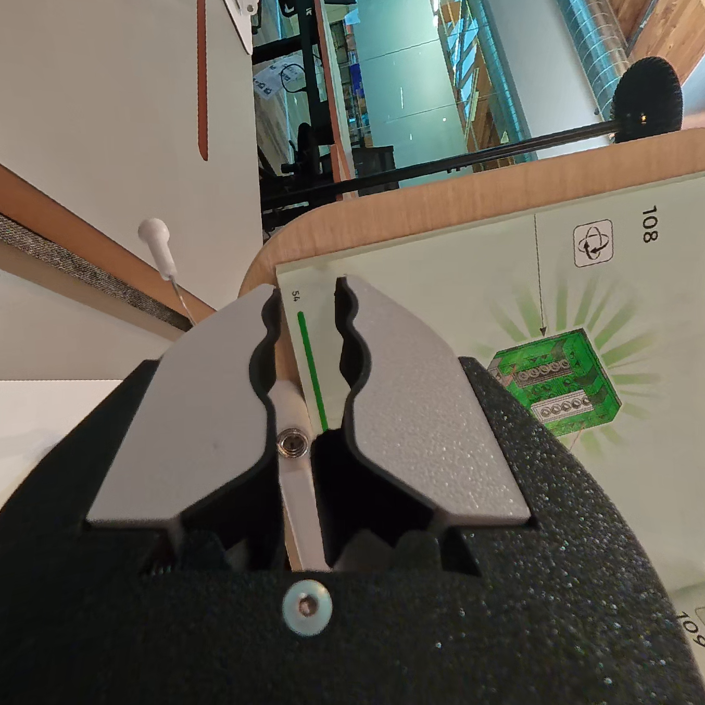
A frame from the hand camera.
[request] What is the distance between the camera and the surface at (x=613, y=658)?
[reply] 55 millimetres
[request] Could you tell me how far apart the surface at (x=155, y=154) and the surface at (x=231, y=280) really are?
[reply] 145 millimetres
[request] Distance of the surface at (x=631, y=492) from camera < 100 millimetres? Answer yes or no.
[reply] no
